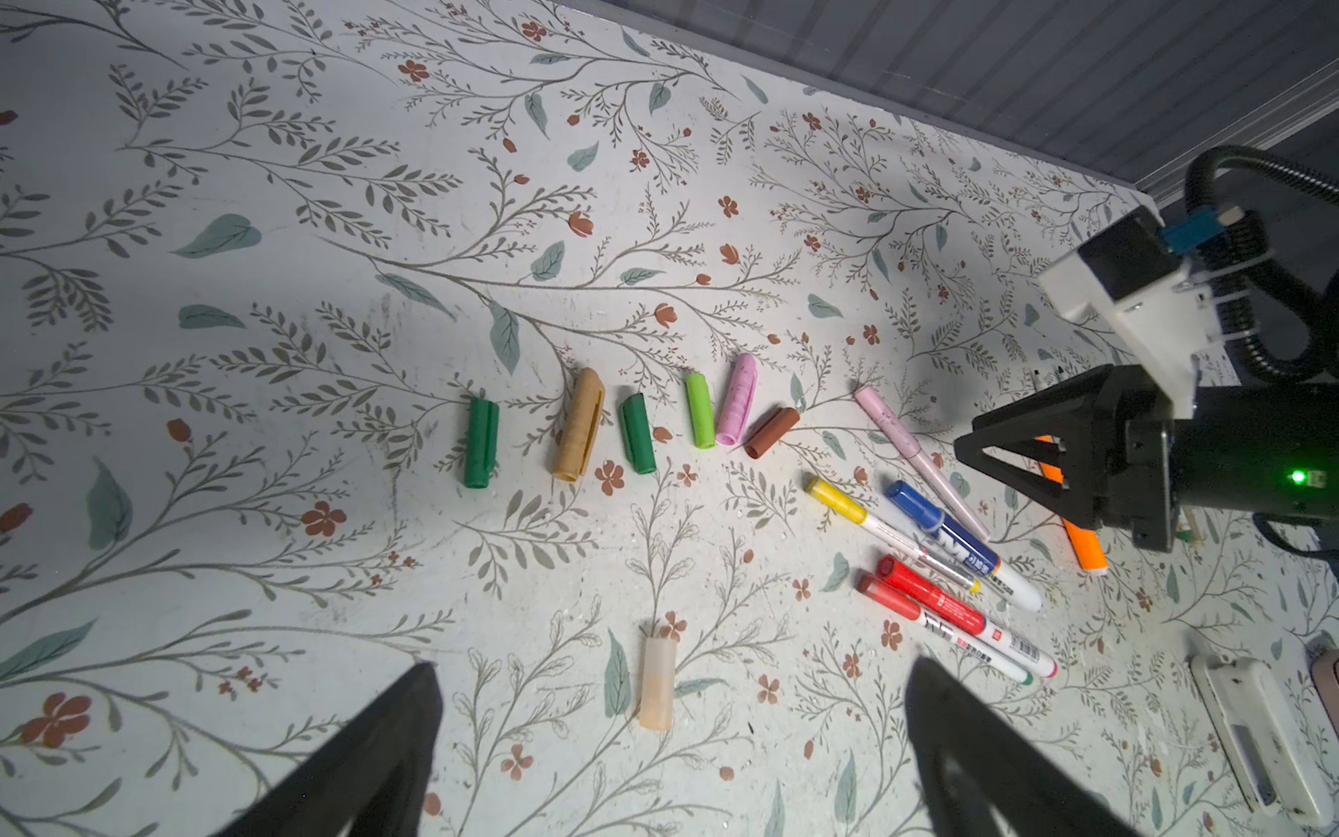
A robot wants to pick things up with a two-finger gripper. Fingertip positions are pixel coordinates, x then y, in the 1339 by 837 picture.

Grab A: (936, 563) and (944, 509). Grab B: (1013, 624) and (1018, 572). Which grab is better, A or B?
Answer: A

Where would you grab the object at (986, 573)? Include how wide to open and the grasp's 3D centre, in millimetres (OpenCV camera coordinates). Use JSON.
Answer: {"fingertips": [[937, 568], [952, 512]], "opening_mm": 43, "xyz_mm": [190, 78, 324]}

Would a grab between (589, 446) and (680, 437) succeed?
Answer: No

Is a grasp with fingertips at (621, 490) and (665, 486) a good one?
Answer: No

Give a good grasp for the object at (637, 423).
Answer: [[622, 385], [649, 492]]

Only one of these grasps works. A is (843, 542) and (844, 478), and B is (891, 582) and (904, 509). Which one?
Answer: A

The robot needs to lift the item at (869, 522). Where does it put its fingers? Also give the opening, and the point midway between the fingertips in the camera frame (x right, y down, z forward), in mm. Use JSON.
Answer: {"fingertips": [[854, 551], [865, 490]], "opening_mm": 40, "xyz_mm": [123, 61, 304]}

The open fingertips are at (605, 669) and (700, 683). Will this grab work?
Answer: Yes

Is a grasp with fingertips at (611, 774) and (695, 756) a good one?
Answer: No

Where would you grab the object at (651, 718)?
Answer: [[618, 677], [690, 683]]

